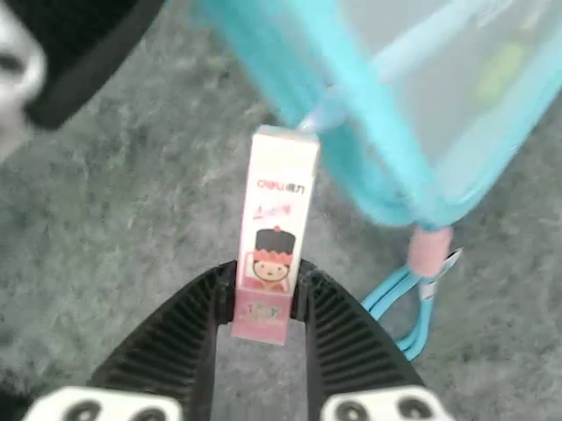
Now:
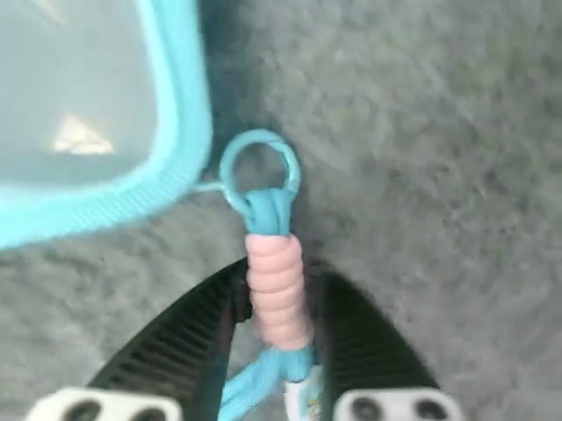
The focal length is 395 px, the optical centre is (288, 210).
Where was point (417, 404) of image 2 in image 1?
on the gripper
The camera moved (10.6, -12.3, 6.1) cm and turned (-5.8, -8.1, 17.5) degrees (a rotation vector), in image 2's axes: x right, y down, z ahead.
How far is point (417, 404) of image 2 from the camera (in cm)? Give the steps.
Same point in image 1: it moves with the camera, so can't triangulate
Depth by eye ≈ 7.7 cm
